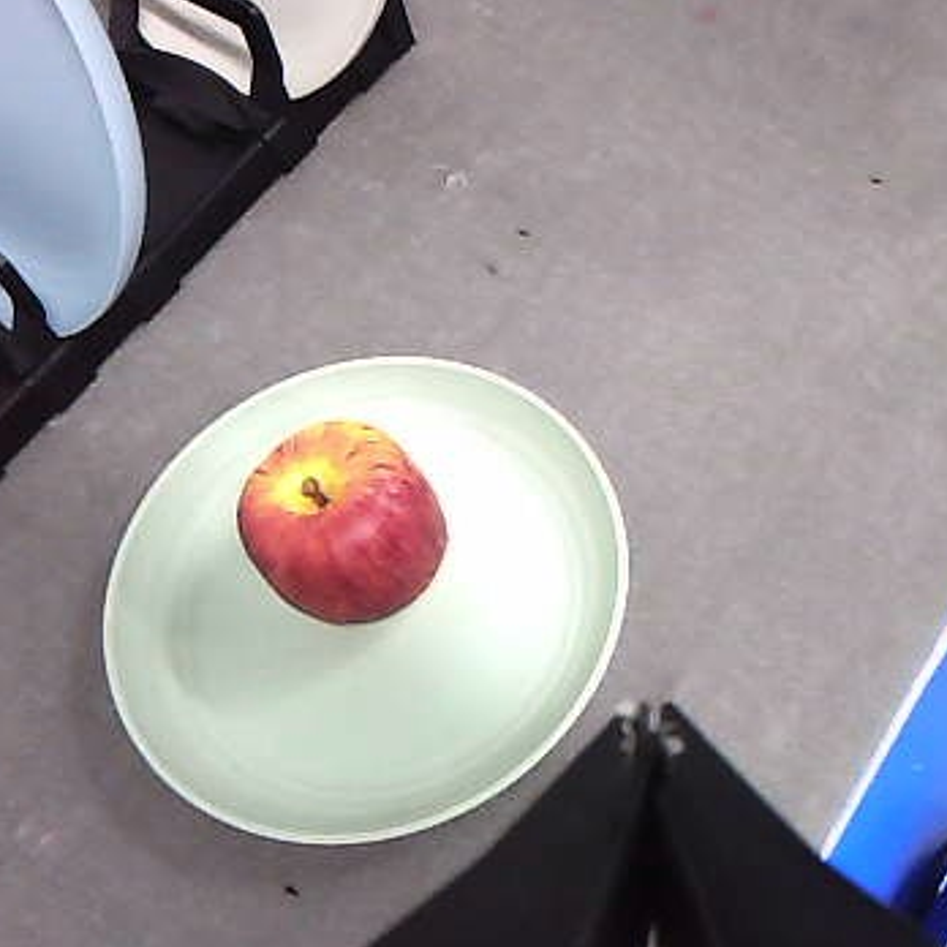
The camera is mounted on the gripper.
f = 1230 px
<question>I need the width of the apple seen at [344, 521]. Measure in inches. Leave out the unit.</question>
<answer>3.0</answer>
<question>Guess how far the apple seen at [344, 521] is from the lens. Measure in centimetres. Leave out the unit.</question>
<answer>44.6</answer>
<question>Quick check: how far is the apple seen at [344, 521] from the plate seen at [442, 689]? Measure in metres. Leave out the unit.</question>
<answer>0.078</answer>
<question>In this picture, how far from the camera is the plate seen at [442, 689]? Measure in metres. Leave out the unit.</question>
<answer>0.476</answer>
